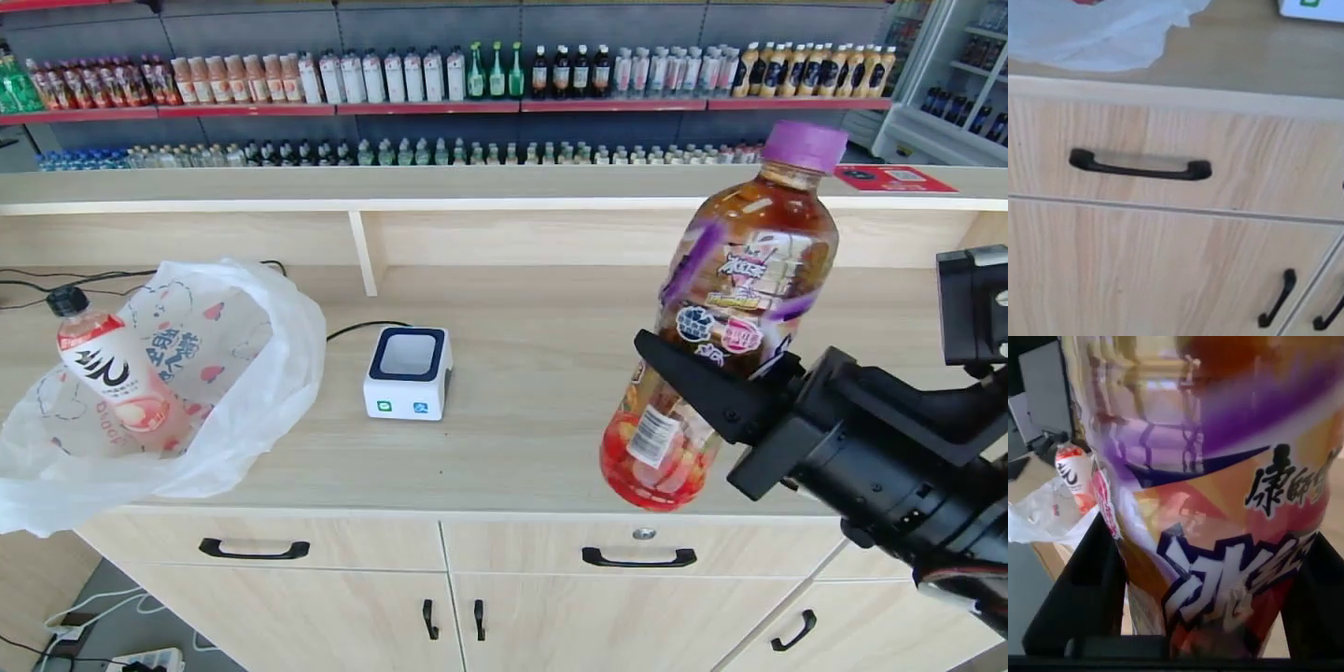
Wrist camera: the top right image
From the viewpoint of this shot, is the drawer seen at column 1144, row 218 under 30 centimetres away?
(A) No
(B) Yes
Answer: (A) No
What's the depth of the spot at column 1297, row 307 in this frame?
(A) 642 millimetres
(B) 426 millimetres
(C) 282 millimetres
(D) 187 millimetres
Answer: (A) 642 millimetres
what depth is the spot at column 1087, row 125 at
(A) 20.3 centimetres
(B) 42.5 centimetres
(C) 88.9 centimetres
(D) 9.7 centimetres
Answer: (B) 42.5 centimetres
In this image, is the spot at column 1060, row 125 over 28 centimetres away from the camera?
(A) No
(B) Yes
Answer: (B) Yes
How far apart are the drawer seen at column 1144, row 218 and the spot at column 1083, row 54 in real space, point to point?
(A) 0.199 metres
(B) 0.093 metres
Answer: (A) 0.199 metres
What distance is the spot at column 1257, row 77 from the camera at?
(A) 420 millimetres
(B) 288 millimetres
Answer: (A) 420 millimetres
